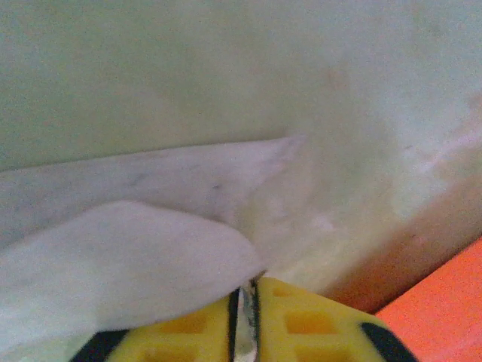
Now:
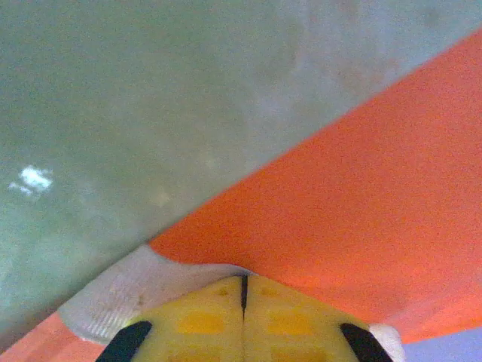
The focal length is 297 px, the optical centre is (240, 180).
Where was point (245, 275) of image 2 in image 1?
on the gripper
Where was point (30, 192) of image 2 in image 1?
out of view
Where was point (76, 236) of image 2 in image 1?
out of view
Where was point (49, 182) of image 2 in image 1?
out of view
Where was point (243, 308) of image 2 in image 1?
on the gripper
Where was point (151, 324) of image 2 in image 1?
on the gripper
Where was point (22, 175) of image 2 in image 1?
out of view
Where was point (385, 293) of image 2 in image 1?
out of view
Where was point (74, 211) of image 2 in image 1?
out of view
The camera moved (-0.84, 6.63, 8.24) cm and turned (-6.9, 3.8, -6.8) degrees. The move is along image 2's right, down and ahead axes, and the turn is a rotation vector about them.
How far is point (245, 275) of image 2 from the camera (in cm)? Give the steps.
Match in image 1: it moves with the camera, so can't triangulate
Depth ~ 8.9 cm
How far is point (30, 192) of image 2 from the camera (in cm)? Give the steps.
Match in image 1: out of view, so can't triangulate
Depth ~ 5.0 cm
